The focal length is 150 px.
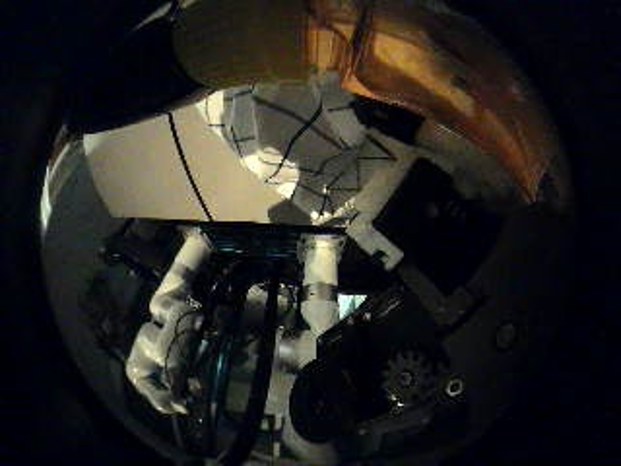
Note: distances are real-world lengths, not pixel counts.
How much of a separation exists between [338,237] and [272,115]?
34.1 centimetres

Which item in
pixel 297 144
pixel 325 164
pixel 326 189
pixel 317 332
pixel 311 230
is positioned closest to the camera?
pixel 297 144

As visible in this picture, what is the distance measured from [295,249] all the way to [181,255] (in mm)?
391

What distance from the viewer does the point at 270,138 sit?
114mm

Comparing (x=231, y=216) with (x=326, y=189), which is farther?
(x=231, y=216)

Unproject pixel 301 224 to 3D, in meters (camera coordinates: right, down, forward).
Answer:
(-0.015, -0.011, 0.314)

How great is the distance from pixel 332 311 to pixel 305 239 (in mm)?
202

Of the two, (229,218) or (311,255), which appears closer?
(229,218)

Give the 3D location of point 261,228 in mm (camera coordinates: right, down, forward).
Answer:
(-139, -4, 414)

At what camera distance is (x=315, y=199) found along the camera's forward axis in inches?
9.34

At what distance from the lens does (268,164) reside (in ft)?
0.486

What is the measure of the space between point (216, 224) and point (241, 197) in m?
0.221

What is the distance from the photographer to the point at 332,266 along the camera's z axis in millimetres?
386

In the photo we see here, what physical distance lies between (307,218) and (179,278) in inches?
17.02

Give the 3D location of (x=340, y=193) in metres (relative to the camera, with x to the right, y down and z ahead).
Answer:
(0.054, -0.062, 0.241)

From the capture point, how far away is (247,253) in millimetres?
498

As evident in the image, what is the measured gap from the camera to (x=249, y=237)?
1.442 feet

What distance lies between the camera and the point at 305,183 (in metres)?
0.209

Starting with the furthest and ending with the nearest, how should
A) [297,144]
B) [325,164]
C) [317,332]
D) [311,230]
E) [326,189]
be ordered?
[311,230], [317,332], [326,189], [325,164], [297,144]

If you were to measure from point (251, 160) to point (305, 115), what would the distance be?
0.106 metres

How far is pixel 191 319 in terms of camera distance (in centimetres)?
29.3

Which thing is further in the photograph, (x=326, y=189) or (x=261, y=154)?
(x=326, y=189)

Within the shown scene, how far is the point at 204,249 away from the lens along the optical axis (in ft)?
1.469
